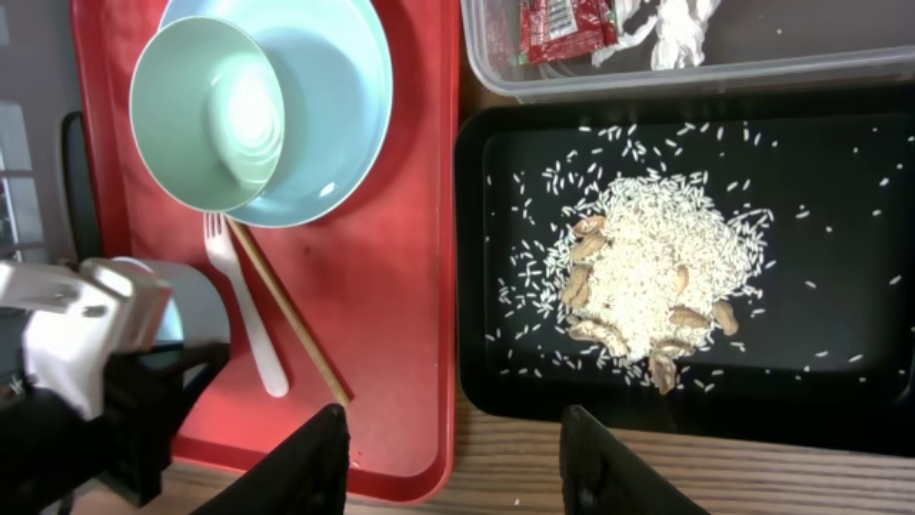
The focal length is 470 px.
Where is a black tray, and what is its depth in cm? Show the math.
Position in the image: (849, 319)
Endpoints: (684, 99), (684, 432)
Size in pixels = 432 − 99 = 333 px
Real size ≈ 19.4 cm
Depth = focal length × real size / size in pixels = 470 × 19.4 / 333 = 27.4 cm
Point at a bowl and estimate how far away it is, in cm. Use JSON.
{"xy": [208, 113], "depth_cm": 34.1}
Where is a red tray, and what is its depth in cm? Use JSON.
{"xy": [363, 263], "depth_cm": 33.6}
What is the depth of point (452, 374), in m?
0.32
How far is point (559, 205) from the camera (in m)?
0.29
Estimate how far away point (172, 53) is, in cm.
30.0
